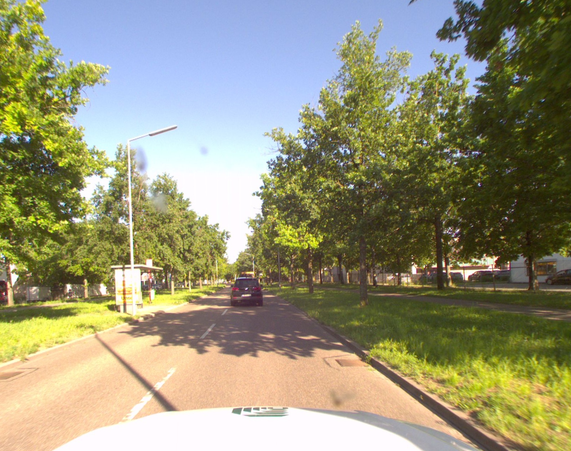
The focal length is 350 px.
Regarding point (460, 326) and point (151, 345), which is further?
point (460, 326)

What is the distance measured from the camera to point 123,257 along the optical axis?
25.4 m

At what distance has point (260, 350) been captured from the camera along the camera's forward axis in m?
7.09

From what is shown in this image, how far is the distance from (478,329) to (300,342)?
4383mm

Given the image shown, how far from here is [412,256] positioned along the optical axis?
3773cm

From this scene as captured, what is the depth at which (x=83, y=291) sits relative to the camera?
4075cm

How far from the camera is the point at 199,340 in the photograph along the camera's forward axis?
8.27 metres

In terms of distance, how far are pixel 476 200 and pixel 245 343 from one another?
10.9 metres

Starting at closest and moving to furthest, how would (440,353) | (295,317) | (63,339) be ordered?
1. (440,353)
2. (63,339)
3. (295,317)

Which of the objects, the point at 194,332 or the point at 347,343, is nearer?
the point at 347,343

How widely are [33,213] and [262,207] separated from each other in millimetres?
20297

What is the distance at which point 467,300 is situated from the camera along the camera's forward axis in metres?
16.8

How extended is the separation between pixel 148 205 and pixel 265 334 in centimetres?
1667

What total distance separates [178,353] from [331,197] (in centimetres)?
990

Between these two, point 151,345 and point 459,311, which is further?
point 459,311

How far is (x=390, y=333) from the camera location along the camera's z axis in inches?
327

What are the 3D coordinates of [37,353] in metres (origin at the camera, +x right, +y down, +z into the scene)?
(-5.71, 2.86, 7.10)

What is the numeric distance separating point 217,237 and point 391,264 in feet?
89.7

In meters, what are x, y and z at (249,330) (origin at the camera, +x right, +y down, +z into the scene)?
(-1.09, 3.08, 9.84)

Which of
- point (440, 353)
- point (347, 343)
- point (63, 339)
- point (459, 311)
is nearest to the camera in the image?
point (440, 353)

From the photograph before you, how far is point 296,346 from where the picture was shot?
24.6 ft

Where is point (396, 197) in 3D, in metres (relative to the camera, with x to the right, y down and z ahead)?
(3.83, -0.91, 12.81)

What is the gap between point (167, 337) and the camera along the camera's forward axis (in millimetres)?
9108
